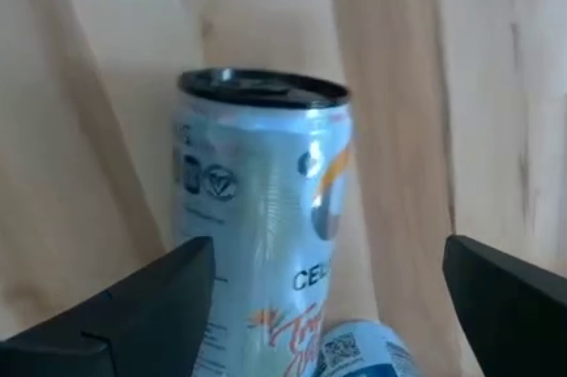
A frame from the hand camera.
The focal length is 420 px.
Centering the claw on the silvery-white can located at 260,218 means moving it 20 mm to the left and 4 mm up.
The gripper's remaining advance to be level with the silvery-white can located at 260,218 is 12 mm.
